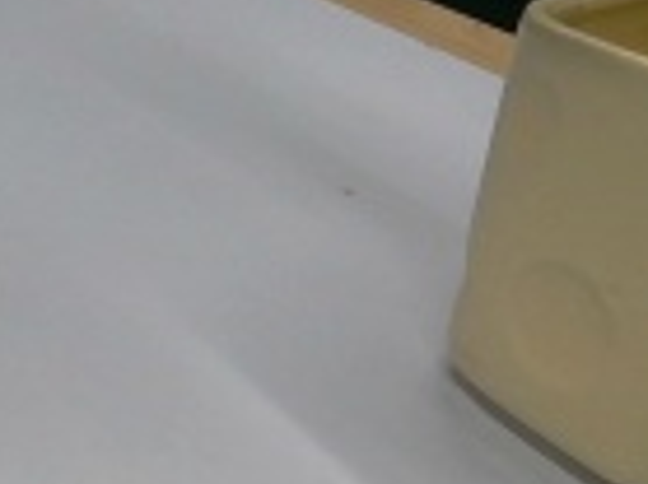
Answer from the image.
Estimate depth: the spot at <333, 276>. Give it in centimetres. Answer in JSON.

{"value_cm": 34.9}

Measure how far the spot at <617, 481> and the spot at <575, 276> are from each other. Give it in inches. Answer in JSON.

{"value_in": 2.2}

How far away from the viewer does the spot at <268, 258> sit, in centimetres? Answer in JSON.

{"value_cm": 35.4}

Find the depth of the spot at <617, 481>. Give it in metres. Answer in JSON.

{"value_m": 0.267}

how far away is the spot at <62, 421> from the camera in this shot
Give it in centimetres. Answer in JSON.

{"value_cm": 26.8}

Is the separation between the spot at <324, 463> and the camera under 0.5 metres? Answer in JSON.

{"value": true}

